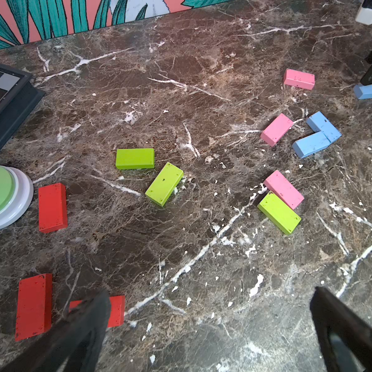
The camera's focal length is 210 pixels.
Question: Need to know: does aligning with the red blocks located at <52, 208> require a leftward move of the jaws?
Answer: Yes

Question: Along the line the hand is pointing, how far ahead of the fingertips does the red blocks located at <52, 208> lie? Give it in cm.
Answer: Approximately 18.0 cm

